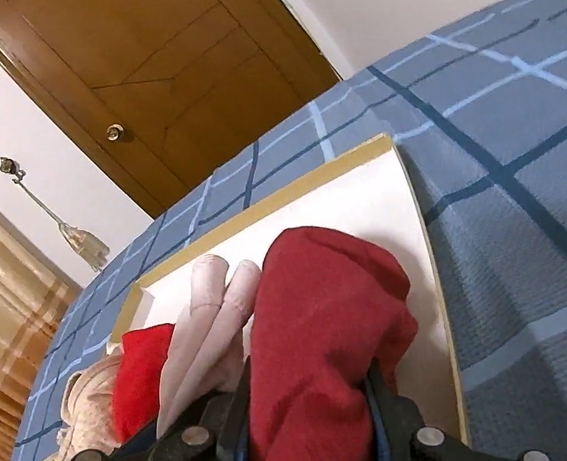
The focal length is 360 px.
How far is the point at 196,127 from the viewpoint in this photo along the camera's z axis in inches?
50.80

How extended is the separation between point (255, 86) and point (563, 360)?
4.457 ft

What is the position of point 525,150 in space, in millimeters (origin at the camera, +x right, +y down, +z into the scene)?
(137, -51, 170)

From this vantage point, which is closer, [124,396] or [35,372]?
[124,396]

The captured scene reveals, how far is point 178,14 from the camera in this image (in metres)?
1.106

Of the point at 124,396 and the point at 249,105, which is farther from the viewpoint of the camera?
the point at 249,105

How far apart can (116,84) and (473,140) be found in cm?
127.7

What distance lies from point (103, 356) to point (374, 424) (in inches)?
14.69

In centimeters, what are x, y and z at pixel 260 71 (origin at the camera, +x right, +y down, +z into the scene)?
(-9.5, -60.7, 127.8)

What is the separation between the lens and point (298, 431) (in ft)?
0.243

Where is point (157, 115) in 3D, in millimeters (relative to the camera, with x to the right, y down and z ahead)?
(-466, -430, 1229)

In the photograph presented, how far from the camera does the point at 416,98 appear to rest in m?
0.303

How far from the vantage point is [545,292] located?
0.112m

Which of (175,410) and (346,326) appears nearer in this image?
(346,326)

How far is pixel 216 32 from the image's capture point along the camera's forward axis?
1176 mm

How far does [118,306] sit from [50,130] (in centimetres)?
106.0

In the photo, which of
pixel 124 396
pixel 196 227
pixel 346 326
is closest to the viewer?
pixel 346 326

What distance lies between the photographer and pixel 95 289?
60.4 centimetres

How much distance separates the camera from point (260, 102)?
1.322m

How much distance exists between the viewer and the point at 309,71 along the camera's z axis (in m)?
1.325

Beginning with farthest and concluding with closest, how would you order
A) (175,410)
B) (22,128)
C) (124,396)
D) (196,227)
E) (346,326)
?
(22,128) → (196,227) → (124,396) → (175,410) → (346,326)

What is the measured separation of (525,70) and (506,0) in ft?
0.974

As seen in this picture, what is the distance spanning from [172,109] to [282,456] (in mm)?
1336
